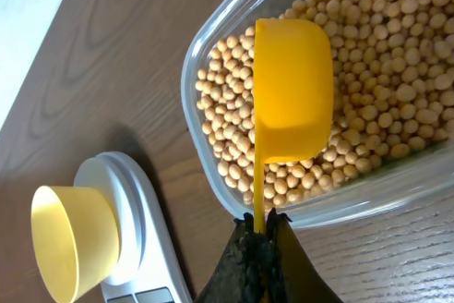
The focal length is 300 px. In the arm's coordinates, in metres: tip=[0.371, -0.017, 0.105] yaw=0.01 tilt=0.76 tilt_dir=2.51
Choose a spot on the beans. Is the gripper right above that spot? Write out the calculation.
Beans: pixel (404, 54)
Going straight down, the gripper lands at: (315, 216)
Gap right in the picture: about 0.031 m
Gap up in the picture: about 0.071 m
Picture right, in the arm's axes = (cos(yaw), sin(yaw)) = (cos(0.01), sin(0.01)) = (1.000, 0.010)
Picture up, in the arm's axes = (-sin(yaw), cos(yaw)) = (-0.010, 1.000)
Move = gap right * picture right + gap up * picture up = 0.031 * (1.000, 0.010) + 0.071 * (-0.010, 1.000) = (0.030, 0.071) m
Target = tip + move = (0.371, -0.017) + (0.030, 0.071) = (0.401, 0.054) m
Length of the move = sqrt(0.030^2 + 0.071^2) = 0.077 m
Lined up (within 0.02 m)? 0.077 >= 0.02, so no
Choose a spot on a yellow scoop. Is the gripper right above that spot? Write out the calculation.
Yellow scoop: pixel (291, 81)
Going straight down, the gripper lands at: (315, 216)
Gap right in the picture: about 0.005 m, ignoring height (the point only appears left of the landing spot because of the viewpoint)
Gap up in the picture: about 0.053 m
Picture right, in the arm's axes = (cos(yaw), sin(yaw)) = (cos(0.01), sin(0.01)) = (1.000, 0.010)
Picture up, in the arm's axes = (-sin(yaw), cos(yaw)) = (-0.010, 1.000)
Move = gap right * picture right + gap up * picture up = 0.005 * (1.000, 0.010) + 0.053 * (-0.010, 1.000) = (0.004, 0.053) m
Target = tip + move = (0.371, -0.017) + (0.004, 0.053) = (0.375, 0.036) m
Length of the move = sqrt(0.004^2 + 0.053^2) = 0.053 m
Lined up (within 0.02 m)? 0.053 >= 0.02, so no
